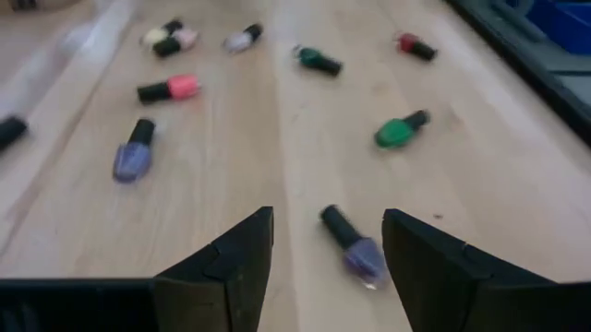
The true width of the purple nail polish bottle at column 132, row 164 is 2.5 cm.
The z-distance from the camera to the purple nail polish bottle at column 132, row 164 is 23.1 cm.
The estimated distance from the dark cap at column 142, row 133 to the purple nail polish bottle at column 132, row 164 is 3.5 cm.
